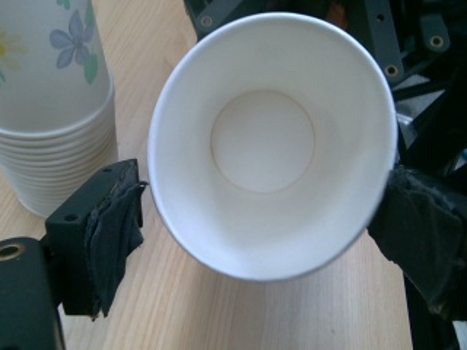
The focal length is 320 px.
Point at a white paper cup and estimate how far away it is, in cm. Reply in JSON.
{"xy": [272, 142], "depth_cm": 13.2}
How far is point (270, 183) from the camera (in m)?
0.139
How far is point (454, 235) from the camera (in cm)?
6.8
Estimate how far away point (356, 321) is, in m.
0.231
